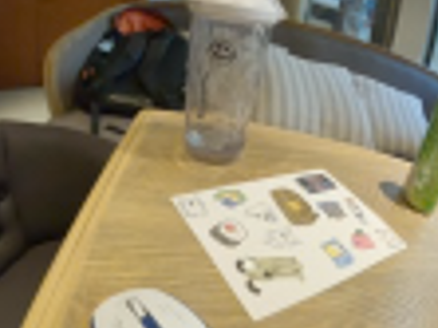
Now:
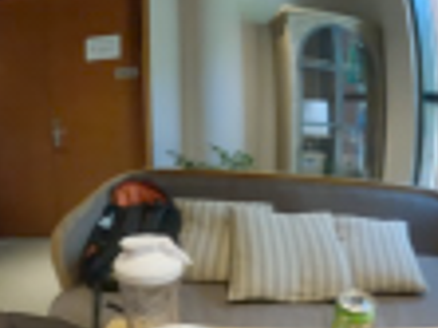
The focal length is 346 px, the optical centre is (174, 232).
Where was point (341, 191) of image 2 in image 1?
[360, 53]
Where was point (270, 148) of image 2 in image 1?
hidden
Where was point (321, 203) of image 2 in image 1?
[339, 59]
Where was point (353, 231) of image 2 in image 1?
[371, 91]
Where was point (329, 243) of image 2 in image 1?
[349, 94]
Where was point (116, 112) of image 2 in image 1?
out of view
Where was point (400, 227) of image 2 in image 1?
[416, 102]
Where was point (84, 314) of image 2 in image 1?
[81, 138]
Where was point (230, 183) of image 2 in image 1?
hidden
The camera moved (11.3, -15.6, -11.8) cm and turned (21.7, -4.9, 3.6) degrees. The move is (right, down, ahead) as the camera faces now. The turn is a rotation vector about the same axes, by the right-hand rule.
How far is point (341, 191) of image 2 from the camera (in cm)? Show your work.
Same point in image 1: (360, 53)
Lens distortion: too large to triangulate
Depth ≈ 138.9 cm
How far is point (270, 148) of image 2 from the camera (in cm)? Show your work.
Same point in image 1: hidden, so can't triangulate
Depth ≈ 279.0 cm
